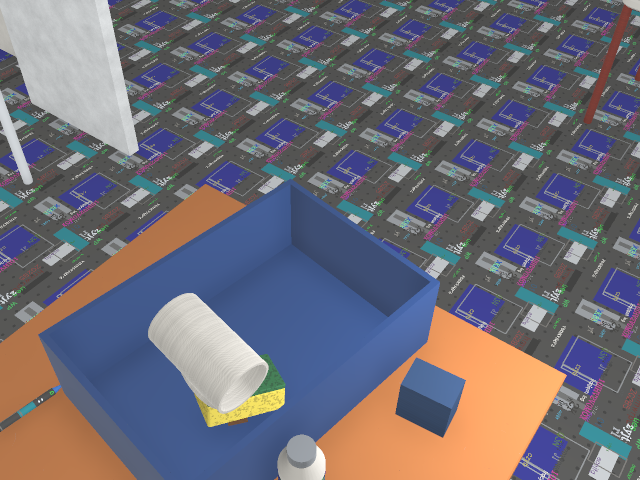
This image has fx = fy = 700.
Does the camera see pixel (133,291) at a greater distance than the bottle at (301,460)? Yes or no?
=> Yes.
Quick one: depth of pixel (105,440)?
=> 80.0 cm.
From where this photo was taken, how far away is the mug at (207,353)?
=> 68.6 cm.
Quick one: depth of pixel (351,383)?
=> 79.5 cm.
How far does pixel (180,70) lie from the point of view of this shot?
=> 260.0 cm.
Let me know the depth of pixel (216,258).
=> 91.6 cm.
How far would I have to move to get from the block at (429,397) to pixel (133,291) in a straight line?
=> 36.7 cm.
